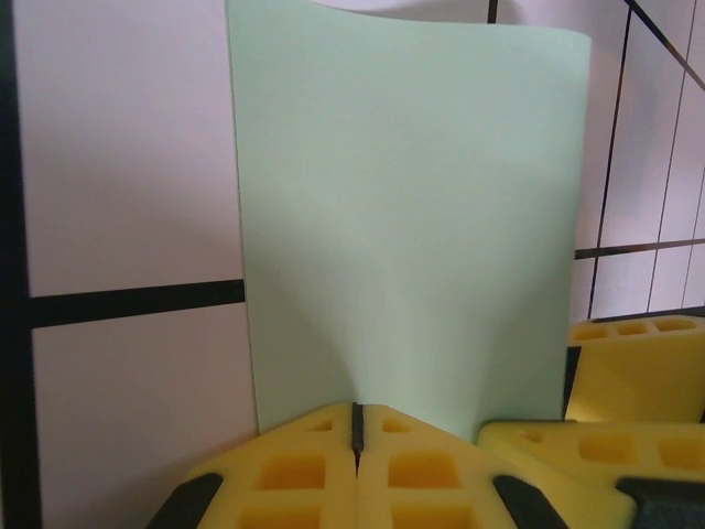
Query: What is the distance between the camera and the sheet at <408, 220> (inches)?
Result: The distance from the camera to the sheet at <408, 220> is 3.7 inches.
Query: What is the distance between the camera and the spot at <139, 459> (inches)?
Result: The distance from the camera to the spot at <139, 459> is 2.6 inches.
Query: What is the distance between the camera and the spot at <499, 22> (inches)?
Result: The distance from the camera to the spot at <499, 22> is 4.4 inches.
